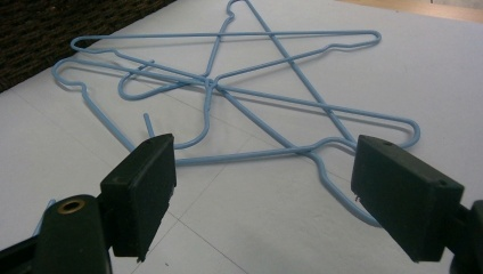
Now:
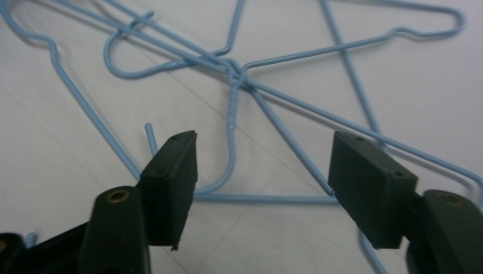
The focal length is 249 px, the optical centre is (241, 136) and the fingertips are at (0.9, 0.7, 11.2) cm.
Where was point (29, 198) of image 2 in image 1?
[53, 178]
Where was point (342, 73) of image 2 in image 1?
[292, 75]
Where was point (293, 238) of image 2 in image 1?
[263, 182]
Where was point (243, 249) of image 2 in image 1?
[221, 195]
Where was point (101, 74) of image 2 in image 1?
[116, 100]
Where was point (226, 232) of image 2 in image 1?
[207, 185]
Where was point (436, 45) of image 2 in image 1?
[363, 52]
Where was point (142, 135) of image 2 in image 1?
[143, 130]
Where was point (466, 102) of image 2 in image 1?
[393, 80]
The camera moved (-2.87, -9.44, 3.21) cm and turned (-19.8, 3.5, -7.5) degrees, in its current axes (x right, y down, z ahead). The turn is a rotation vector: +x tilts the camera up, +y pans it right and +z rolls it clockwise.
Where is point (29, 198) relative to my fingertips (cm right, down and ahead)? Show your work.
In image 1: (53, 178)
Lens distortion: small
With the camera's turn undone = (53, 178) rotated by (19.8, -3.5, 7.5) degrees = (26, 63)
Parallax in y = 63 - 198 = -135 px
Pixels from centre = 63 - 136 = -73 px
Depth = (focal length · move down - pixels from centre · move ahead) / parallax = (249 · (-9.44) - (-73) · 3.21) / (-135) = (-2350.56 - (-234.33)) / (-135) = -2116.23 / (-135) = 15.7 cm
Right of the camera = (x - centre x) · depth / focal length = (29 - 241) · 15.7 / 249 = -13.4 cm
Down from the camera = (y - centre y) · depth / focal length = (198 - 136) · 15.7 / 249 = 3.9 cm
From the fingertips = (right, down, depth) - fingertips = (-13.4, 3.9, 15.7) - (0.9, 0.7, 11.2) = (-14.3, 3.2, 4.5) cm
Between the fingers? no
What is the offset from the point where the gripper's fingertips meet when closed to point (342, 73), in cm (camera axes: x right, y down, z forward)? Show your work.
In image 1: (292, 75)
Lens distortion: small
With the camera's turn undone = (292, 75) rotated by (19.8, -3.5, 7.5) degrees = (298, -19)
Parallax in y = -19 - 73 = -92 px
Pixels from centre = -19 - 136 = -155 px
Depth = (focal length · move down - pixels from centre · move ahead) / parallax = (249 · (-9.44) - (-155) · 3.21) / (-92) = (-2350.56 - (-497.55)) / (-92) = -1853.01 / (-92) = 20.1 cm
Right of the camera = (x - centre x) · depth / focal length = (342 - 241) · 20.1 / 249 = 8.2 cm
Down from the camera = (y - centre y) · depth / focal length = (73 - 136) · 20.1 / 249 = -5.1 cm
From the fingertips = (right, down, depth) - fingertips = (8.2, -5.1, 20.1) - (0.9, 0.7, 11.2) = (7.3, -5.8, 8.9) cm
Between the fingers? no
